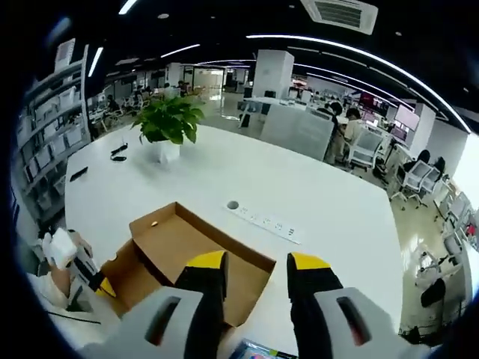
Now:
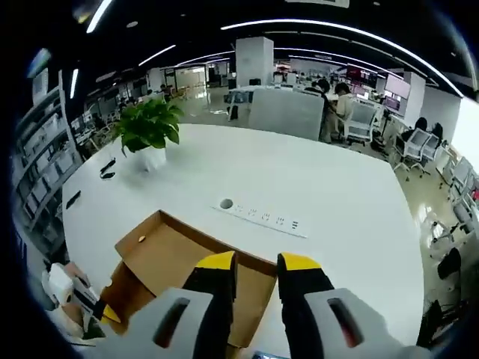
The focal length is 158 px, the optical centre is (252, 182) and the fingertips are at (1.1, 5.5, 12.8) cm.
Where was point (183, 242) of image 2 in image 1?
[193, 233]
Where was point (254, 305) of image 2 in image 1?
[250, 292]
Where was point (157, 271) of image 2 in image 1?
[167, 254]
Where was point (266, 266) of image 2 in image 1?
[263, 261]
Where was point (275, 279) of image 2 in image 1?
[269, 274]
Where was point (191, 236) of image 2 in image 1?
[202, 229]
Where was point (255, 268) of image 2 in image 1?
[253, 262]
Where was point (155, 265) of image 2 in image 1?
[165, 248]
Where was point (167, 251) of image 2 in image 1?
[178, 238]
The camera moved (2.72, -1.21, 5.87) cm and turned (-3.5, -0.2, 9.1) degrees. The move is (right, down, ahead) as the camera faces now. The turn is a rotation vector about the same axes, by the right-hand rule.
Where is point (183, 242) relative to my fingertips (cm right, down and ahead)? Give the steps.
Same point in image 1: (193, 233)
Lens distortion: too large to triangulate
Depth by eye ≈ 31.1 cm
Right of the camera ≈ -15.4 cm
Down from the camera ≈ 13.5 cm
From the fingertips = (right, down, depth) − fingertips = (-15.4, 13.5, 31.1) − (1.1, 5.5, 12.8) = (-16.5, 8.0, 18.3) cm
Between the fingers? no
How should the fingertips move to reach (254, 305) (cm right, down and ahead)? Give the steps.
Same point in image 1: (250, 292)
Lens distortion: too large to triangulate
Depth by eye ≈ 20.5 cm
Right of the camera ≈ 0.4 cm
Down from the camera ≈ 20.7 cm
From the fingertips = (right, down, depth) − fingertips = (0.4, 20.7, 20.5) − (1.1, 5.5, 12.8) = (-0.7, 15.2, 7.7) cm
Between the fingers? no
